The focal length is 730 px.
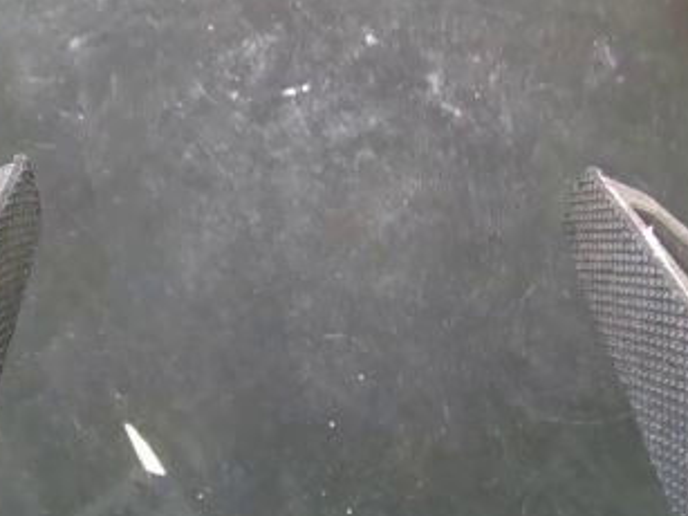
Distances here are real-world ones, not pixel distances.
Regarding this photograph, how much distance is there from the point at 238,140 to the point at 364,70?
5.7 cm

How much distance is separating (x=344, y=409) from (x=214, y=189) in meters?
0.098

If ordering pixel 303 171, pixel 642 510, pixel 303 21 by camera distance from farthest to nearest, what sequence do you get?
pixel 303 21 > pixel 303 171 > pixel 642 510

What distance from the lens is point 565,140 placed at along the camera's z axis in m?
0.274

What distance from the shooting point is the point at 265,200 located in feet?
0.918

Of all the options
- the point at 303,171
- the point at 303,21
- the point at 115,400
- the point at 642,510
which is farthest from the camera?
the point at 303,21

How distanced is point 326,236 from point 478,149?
0.065 m

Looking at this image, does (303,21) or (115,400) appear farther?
(303,21)

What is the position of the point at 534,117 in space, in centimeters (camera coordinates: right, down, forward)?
(6.9, -5.2, 27.8)

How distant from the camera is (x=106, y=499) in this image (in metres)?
0.251

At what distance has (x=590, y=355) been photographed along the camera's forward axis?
25.1 centimetres

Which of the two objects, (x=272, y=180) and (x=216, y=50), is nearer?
(x=272, y=180)

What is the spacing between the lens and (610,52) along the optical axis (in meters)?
0.283

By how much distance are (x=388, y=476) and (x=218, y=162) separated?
13.4 cm

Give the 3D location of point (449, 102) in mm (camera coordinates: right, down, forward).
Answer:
(40, -60, 284)

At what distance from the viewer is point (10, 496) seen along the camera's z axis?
0.833 feet

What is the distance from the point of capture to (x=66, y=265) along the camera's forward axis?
280 millimetres

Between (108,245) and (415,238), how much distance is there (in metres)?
0.119

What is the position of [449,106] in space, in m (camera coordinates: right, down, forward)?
(0.039, -0.058, 0.284)

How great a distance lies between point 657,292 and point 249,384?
0.571 feet

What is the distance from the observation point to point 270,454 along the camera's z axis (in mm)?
251

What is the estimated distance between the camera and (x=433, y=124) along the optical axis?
0.282m
